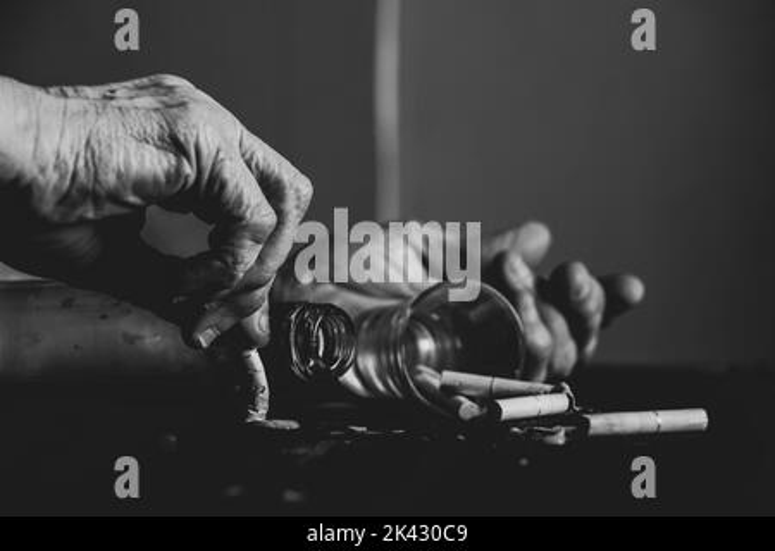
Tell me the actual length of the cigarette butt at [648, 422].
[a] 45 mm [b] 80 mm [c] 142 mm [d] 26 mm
a
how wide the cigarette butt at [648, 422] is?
8 mm.
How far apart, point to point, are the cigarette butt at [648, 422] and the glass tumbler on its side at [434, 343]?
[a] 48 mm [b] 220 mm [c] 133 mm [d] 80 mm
c
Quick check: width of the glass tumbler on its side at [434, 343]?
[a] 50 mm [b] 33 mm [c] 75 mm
a
